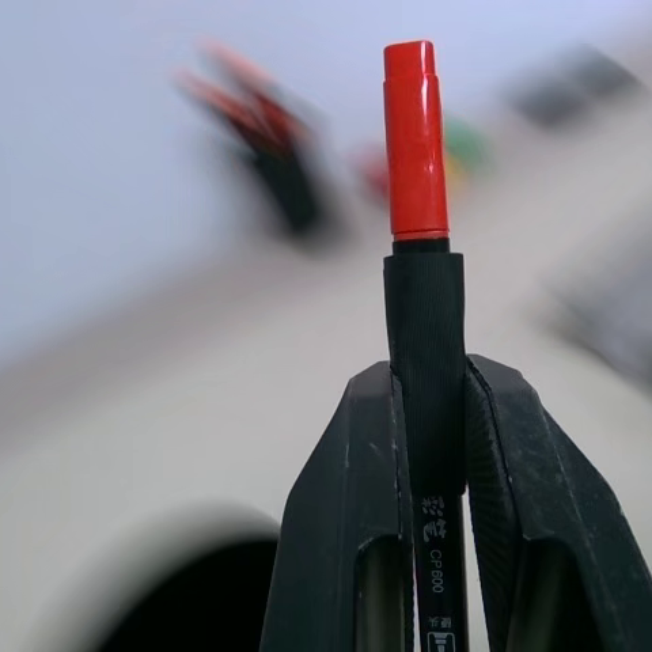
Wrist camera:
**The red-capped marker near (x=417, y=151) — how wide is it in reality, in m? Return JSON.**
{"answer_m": 0.010}

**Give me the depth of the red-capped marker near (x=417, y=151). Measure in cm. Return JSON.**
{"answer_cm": 9.4}

